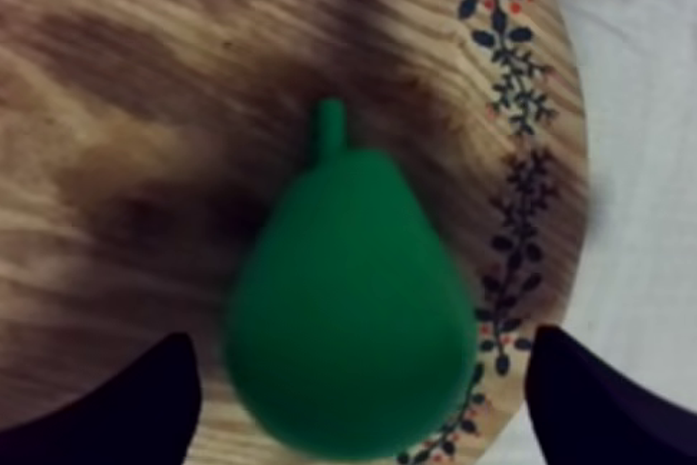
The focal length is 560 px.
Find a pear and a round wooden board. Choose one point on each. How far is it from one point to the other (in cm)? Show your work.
Pear: at (352, 325), depth ≈ 11.7 cm
Round wooden board: at (111, 75), depth ≈ 13.7 cm
Difference in the image plane ≈ 9.3 cm
Depth difference = 13.7 - 11.7 = 2.0 cm
Straight-line distance = sqrt(difference in the image plane^2 + depth difference^2) = sqrt(9.3^2 + 2.0^2) = 9.5 cm
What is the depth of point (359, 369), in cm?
11.7
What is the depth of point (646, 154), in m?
0.180
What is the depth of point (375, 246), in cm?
12.3
